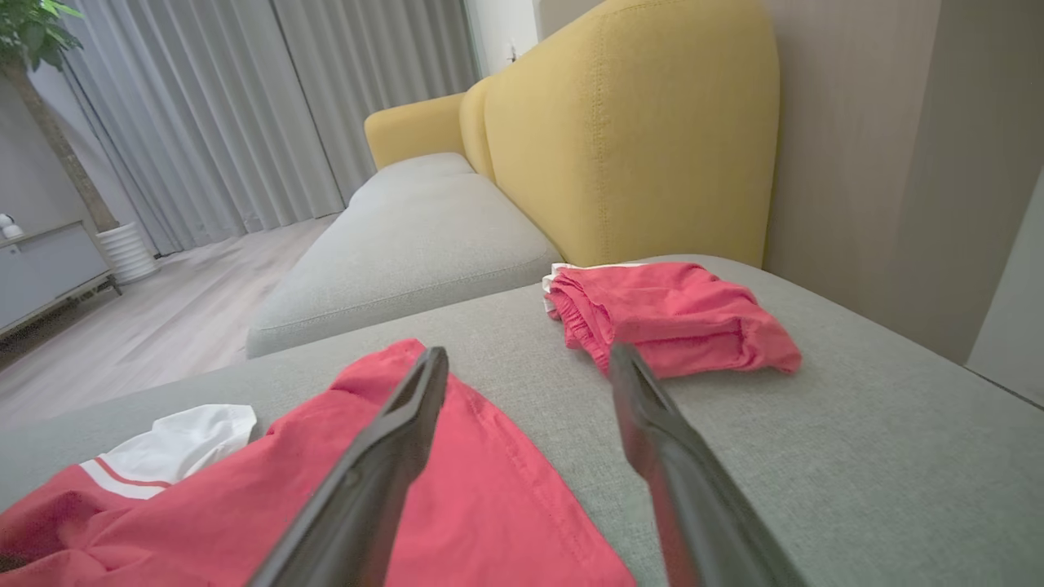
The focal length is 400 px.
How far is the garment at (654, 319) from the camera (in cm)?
27.8
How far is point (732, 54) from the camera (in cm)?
51.4
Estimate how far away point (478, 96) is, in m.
1.604
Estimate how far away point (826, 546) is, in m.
0.176
